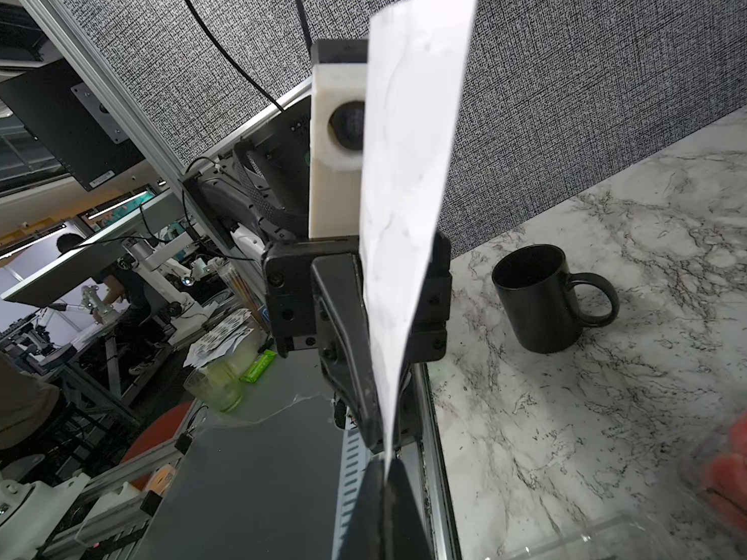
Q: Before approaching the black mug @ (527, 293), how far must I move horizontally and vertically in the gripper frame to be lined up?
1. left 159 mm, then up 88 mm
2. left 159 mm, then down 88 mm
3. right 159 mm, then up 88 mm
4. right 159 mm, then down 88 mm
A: 4
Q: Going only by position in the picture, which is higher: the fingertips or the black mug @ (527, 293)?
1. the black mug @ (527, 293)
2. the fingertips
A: 1
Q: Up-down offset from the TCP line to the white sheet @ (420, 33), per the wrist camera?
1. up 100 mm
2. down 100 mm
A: 1
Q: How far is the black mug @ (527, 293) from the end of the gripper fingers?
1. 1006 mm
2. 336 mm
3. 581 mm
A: 2
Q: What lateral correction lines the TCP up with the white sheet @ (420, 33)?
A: Right 6 mm.
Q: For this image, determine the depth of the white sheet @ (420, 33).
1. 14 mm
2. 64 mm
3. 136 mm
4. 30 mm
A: 2
